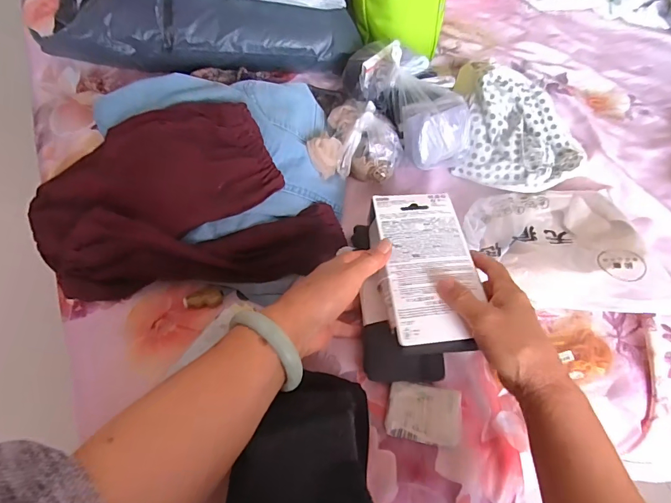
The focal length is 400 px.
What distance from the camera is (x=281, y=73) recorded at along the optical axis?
0.649 meters

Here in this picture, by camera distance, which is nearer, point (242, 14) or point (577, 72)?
point (242, 14)

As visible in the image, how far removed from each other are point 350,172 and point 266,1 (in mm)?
296

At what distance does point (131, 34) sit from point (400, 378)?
22.58 inches

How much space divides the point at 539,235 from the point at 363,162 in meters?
0.243

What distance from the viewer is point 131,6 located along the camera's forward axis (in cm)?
56.5

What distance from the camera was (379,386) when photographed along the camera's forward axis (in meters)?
0.433

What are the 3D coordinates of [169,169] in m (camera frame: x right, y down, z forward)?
(-0.186, -0.092, 0.453)

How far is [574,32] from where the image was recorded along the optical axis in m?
0.716

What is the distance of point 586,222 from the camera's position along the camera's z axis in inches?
20.02

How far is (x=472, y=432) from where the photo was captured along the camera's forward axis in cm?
41.8

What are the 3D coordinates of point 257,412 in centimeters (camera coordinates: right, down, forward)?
(-5.7, 11.9, 29.7)

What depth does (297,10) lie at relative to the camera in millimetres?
602

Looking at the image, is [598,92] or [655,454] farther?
[598,92]

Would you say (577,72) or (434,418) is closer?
(434,418)

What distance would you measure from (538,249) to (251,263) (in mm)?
340

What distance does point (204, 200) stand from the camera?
1.503 feet

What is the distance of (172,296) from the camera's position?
46.0 cm

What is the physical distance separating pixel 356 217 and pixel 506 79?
0.305 metres

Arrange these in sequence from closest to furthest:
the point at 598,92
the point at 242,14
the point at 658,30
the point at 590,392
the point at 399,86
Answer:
the point at 590,392
the point at 399,86
the point at 242,14
the point at 598,92
the point at 658,30

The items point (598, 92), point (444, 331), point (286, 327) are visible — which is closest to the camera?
point (286, 327)

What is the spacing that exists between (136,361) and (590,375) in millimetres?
492

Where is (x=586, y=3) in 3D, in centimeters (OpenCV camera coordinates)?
(45.9, -45.4, 73.6)
